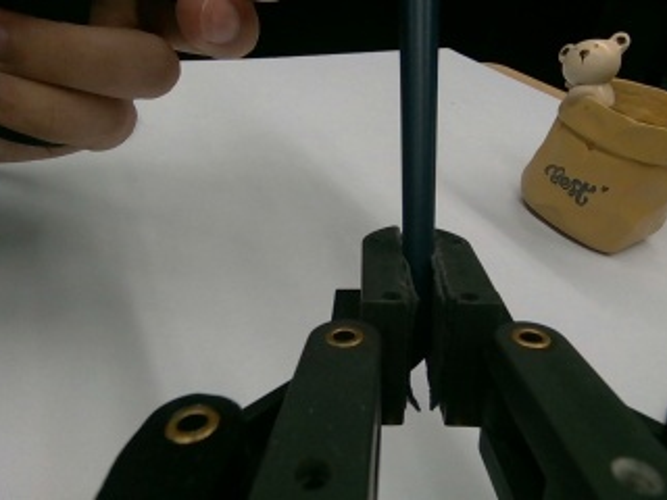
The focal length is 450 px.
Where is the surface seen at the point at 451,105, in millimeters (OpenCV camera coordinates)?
(112, -137, 420)

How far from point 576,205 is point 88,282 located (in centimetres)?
24.8

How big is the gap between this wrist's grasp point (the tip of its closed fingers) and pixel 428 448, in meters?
0.075

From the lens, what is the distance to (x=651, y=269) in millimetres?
239

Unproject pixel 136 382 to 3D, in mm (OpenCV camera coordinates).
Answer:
(-70, 48, 168)

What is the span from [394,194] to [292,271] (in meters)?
0.096

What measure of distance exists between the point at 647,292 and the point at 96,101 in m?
0.259

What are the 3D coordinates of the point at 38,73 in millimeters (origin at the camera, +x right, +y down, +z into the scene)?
(-85, -51, 138)

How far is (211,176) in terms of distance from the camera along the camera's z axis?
0.283m

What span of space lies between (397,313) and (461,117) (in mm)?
361

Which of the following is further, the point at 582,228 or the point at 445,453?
the point at 582,228

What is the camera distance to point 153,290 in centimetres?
20.5

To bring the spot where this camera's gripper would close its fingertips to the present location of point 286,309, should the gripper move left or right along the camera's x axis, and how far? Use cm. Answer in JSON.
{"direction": "left", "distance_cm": 3.8}

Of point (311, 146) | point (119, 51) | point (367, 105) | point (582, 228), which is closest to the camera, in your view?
point (119, 51)

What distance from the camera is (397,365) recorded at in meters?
0.078

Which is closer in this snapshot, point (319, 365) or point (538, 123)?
point (319, 365)

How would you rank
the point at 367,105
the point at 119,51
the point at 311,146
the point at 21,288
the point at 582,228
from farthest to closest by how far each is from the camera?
the point at 367,105, the point at 311,146, the point at 582,228, the point at 21,288, the point at 119,51

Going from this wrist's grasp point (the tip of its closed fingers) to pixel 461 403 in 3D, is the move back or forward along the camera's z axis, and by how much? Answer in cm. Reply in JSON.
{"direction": "back", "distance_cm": 3.3}

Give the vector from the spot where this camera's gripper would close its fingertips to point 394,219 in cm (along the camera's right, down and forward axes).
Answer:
(1.8, -2.4, 15.0)

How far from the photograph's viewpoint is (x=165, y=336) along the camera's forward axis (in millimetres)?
186

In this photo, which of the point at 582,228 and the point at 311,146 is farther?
the point at 311,146

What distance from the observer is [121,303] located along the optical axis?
0.198m

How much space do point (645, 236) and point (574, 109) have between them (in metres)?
0.086

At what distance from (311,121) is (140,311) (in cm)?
21.6

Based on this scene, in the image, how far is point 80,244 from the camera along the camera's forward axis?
0.226 metres

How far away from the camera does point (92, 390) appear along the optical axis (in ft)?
0.542

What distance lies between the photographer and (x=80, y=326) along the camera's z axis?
7.36 inches
